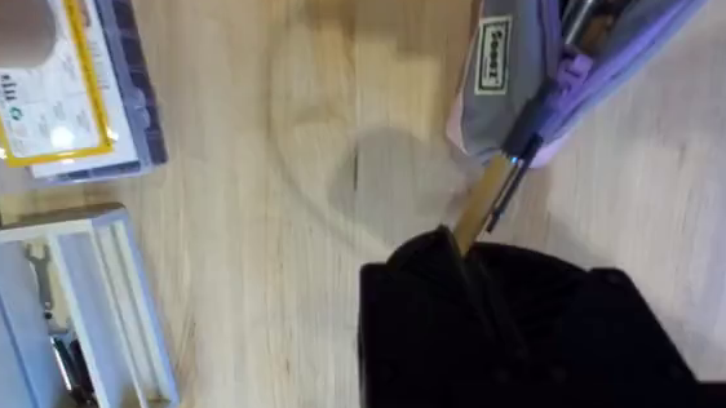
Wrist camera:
(1) What distance separates the pen at pixel (485, 207) from the camera? Answer in a sentence.
Solution: The picture puts the pen at pixel (485, 207) at a depth of 0.187 m.
(2) I want to know how far the bag at pixel (549, 60) is from the camera. Answer in a sentence.
Solution: The estimated depth of the bag at pixel (549, 60) from the camera is 0.220 m.
(3) Report the depth value at the pale blue-grey tray at pixel (78, 323). Answer in a sentence.
Solution: The z-distance from the camera to the pale blue-grey tray at pixel (78, 323) is 0.366 m.
(4) camera to the yellow-bordered label at pixel (62, 91) distance pls
Answer in a sentence.
Solution: The scene depth at the yellow-bordered label at pixel (62, 91) is 0.329 m.
